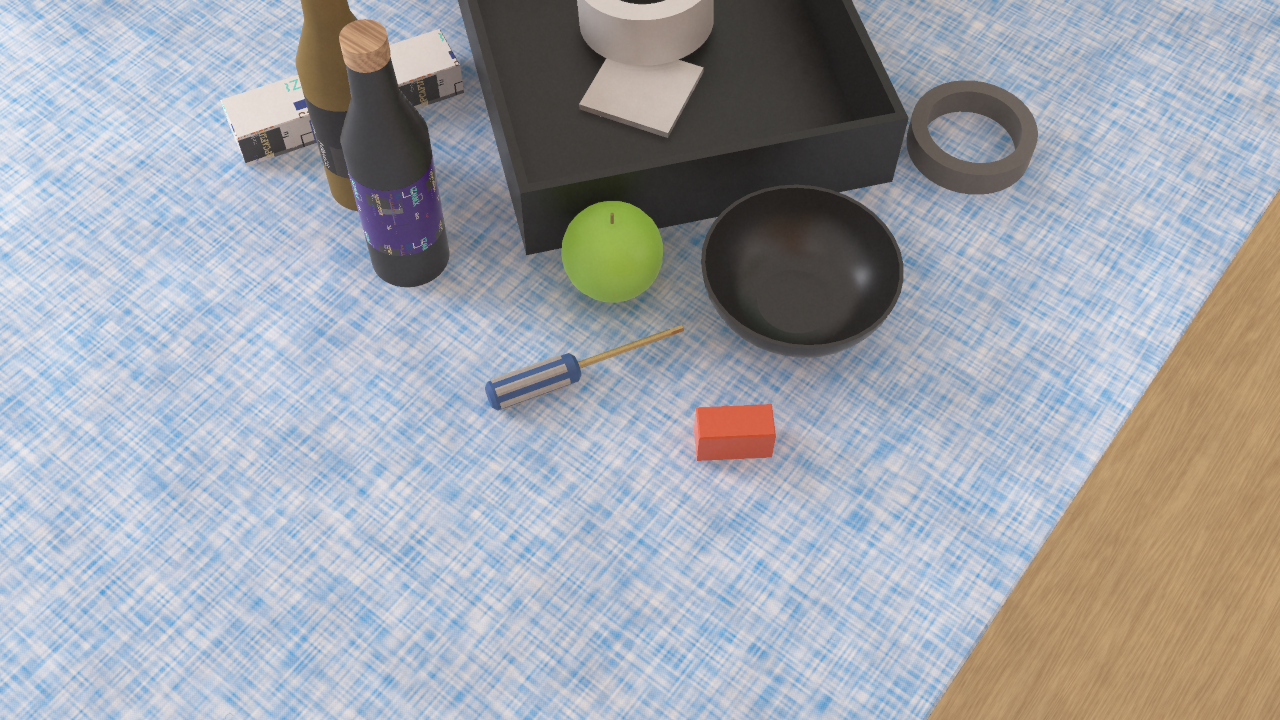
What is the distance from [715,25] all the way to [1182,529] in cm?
89.2

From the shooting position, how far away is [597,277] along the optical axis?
0.996m

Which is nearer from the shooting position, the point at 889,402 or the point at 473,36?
the point at 889,402

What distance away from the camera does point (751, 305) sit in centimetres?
103.8

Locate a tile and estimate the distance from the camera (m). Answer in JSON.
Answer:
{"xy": [642, 94], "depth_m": 1.145}

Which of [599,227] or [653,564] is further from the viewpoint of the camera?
[599,227]

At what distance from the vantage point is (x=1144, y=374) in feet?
3.329

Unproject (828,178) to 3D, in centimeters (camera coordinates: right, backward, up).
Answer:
(14.8, -108.4, 14.2)

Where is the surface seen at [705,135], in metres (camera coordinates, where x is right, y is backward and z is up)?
(0.054, -1.130, 0.184)

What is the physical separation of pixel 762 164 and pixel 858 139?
0.250 ft

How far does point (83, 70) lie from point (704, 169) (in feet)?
1.781

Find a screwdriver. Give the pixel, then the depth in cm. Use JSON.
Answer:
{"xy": [553, 374], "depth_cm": 98.3}

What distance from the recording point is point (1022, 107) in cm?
112.1

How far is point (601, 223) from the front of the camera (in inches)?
39.23

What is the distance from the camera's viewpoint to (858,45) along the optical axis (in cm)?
109.8

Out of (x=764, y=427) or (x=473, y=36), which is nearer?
(x=764, y=427)

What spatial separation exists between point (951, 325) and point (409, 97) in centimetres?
47.2

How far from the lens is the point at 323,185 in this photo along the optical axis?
3.612 feet

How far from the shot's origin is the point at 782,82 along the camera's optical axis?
116.2 cm
